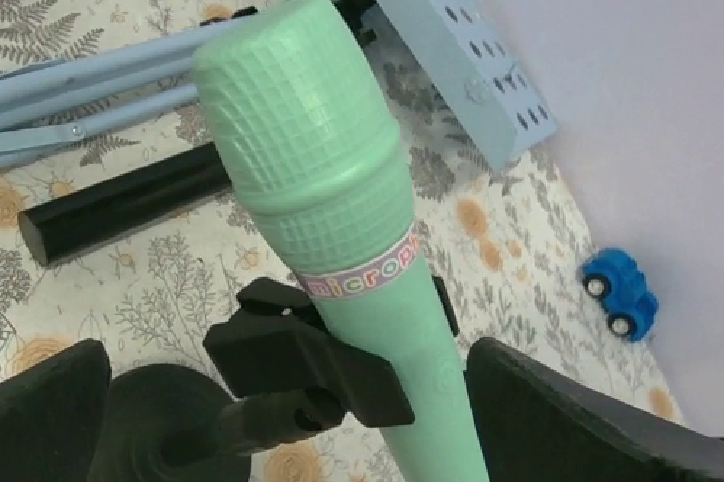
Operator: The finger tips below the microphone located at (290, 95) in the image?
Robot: yes
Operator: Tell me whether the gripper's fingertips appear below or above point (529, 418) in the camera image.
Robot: above
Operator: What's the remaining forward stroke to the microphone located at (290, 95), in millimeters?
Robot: 34 millimetres
